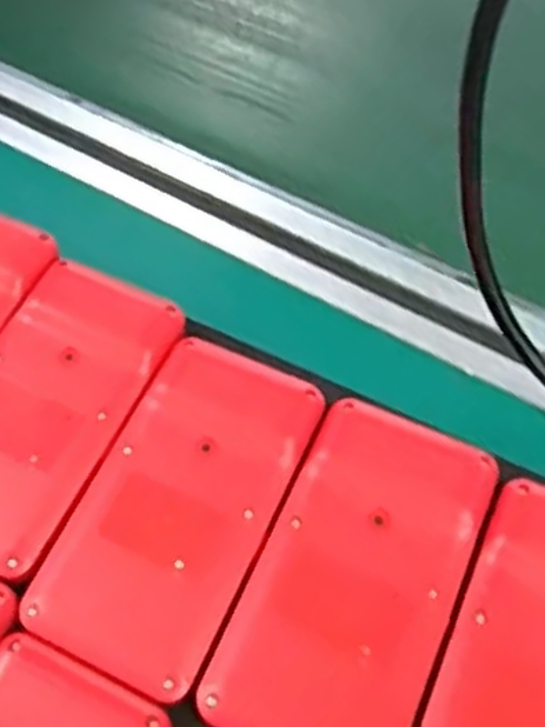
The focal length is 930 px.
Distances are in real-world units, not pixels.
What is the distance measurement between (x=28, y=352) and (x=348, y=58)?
0.246 m

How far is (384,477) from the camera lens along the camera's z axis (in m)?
0.328

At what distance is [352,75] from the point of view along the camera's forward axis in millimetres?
483

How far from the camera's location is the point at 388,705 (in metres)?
0.291

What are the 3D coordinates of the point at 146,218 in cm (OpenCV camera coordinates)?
(-6.0, -6.9, 43.4)

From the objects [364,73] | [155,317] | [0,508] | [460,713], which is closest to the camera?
[460,713]

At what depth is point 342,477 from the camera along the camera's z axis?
328 millimetres

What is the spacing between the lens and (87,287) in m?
0.368

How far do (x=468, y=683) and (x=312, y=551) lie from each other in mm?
61

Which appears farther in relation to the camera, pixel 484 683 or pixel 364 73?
pixel 364 73

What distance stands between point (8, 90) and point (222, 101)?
0.360 feet

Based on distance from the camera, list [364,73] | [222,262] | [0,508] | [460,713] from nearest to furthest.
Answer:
[460,713] < [0,508] < [222,262] < [364,73]

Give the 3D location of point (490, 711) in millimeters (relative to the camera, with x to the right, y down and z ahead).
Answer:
(64, 103, 290)

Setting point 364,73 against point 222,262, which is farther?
point 364,73

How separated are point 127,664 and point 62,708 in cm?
2.3

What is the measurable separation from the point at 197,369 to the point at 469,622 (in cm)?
12.7

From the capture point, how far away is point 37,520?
32.0 centimetres

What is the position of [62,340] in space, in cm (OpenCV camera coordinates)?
(-8.2, -0.9, 35.6)

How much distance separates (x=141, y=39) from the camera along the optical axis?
489mm

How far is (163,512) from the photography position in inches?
12.65

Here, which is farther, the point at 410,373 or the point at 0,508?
the point at 410,373

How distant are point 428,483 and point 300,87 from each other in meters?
0.238

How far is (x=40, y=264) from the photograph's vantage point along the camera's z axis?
1.224 feet
